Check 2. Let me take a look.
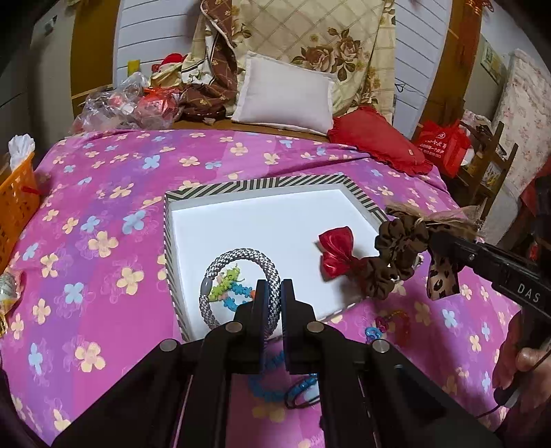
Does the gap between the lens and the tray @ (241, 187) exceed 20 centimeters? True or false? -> True
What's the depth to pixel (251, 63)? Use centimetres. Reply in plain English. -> The z-distance from the camera to pixel (251, 63) is 69.4 centimeters.
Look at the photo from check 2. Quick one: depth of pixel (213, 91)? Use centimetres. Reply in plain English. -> From the lens, pixel (213, 91) is about 62.7 centimeters away.
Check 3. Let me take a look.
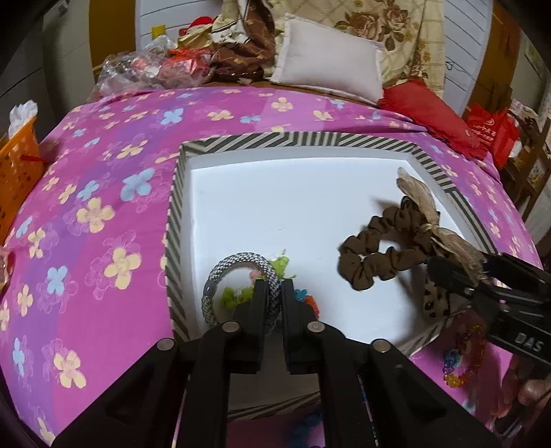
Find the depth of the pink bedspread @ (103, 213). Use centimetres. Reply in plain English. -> Relative to the camera, the pink bedspread @ (103, 213) sits at a depth of 16.3 centimeters.
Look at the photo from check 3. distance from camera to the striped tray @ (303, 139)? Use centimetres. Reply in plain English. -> The depth of the striped tray @ (303, 139) is 22.2 centimeters.
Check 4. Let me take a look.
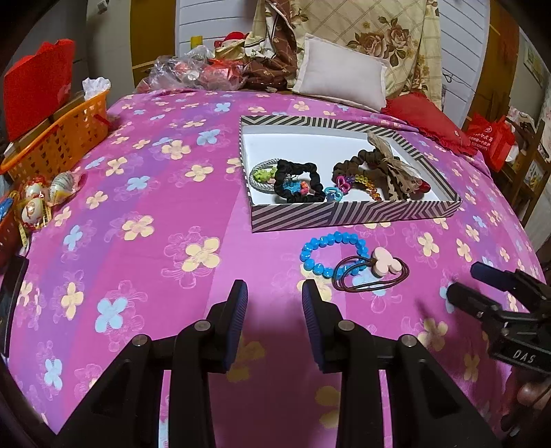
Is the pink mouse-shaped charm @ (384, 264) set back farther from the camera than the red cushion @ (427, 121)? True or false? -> False
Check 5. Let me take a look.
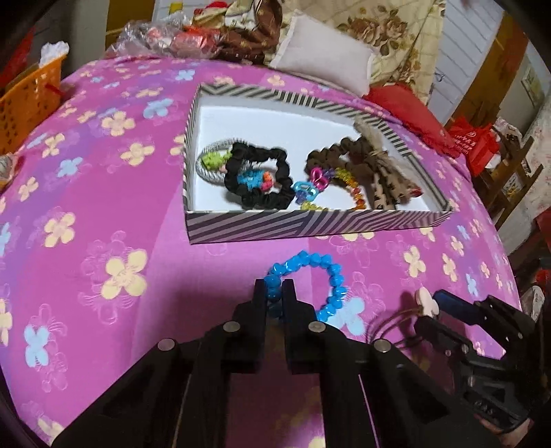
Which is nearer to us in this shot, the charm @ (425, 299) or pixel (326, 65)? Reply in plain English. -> Between the charm @ (425, 299) and pixel (326, 65), the lens is nearest to the charm @ (425, 299).
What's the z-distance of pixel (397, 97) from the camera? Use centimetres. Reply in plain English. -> The distance from the camera to pixel (397, 97) comes out to 57.2 centimeters.
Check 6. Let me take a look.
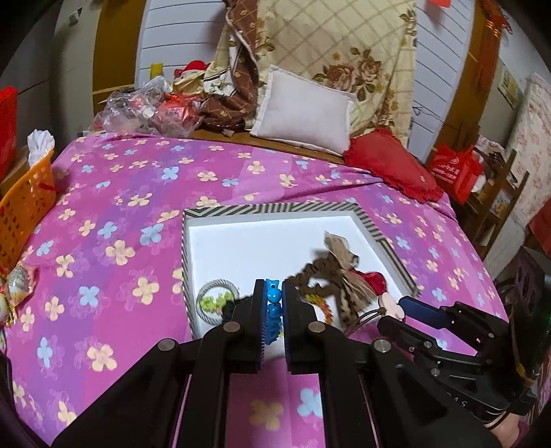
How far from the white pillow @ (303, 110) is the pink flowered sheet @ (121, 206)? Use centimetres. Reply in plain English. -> As the crow flies, the pink flowered sheet @ (121, 206) to the white pillow @ (303, 110) is 72.7 centimeters.
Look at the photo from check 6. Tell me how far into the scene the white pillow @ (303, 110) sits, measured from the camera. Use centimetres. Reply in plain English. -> Looking through the camera, the white pillow @ (303, 110) is about 74.1 centimeters away.
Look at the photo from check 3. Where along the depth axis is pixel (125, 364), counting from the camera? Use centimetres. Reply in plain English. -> Relative to the camera, pixel (125, 364) sits at a depth of 9.8 centimeters.
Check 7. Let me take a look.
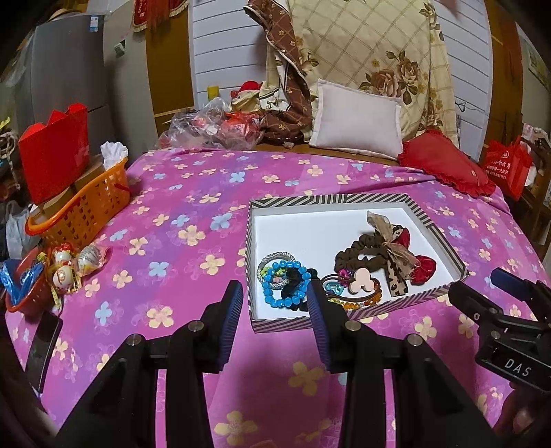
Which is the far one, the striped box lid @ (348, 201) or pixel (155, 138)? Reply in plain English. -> As for the striped box lid @ (348, 201) and pixel (155, 138), the farther away is pixel (155, 138).
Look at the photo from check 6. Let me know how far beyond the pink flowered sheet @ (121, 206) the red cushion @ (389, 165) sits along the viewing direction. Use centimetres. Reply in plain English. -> Measured from the camera, the red cushion @ (389, 165) sits behind the pink flowered sheet @ (121, 206) by 33.4 centimeters.
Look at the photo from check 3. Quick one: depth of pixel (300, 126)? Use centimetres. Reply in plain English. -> The picture puts pixel (300, 126) at a depth of 29.0 centimeters.
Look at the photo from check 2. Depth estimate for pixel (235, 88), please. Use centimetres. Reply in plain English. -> Looking through the camera, pixel (235, 88) is about 68.9 centimeters away.
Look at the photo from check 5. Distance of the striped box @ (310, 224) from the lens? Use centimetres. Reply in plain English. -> The distance from the camera to the striped box @ (310, 224) is 14.9 centimeters.
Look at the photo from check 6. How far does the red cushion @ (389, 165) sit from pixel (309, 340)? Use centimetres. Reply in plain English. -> Pixel (309, 340) and the red cushion @ (389, 165) are 75.0 centimeters apart.
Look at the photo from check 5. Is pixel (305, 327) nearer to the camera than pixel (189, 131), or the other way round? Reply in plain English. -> From the camera's viewpoint, the closer of pixel (189, 131) and pixel (305, 327) is pixel (305, 327).
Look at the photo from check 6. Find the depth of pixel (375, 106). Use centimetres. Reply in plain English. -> In camera coordinates, pixel (375, 106) has a depth of 77.1 centimeters.
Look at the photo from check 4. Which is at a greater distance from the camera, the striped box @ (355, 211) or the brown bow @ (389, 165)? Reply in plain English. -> Of the striped box @ (355, 211) and the brown bow @ (389, 165), the more distant from the viewpoint is the brown bow.
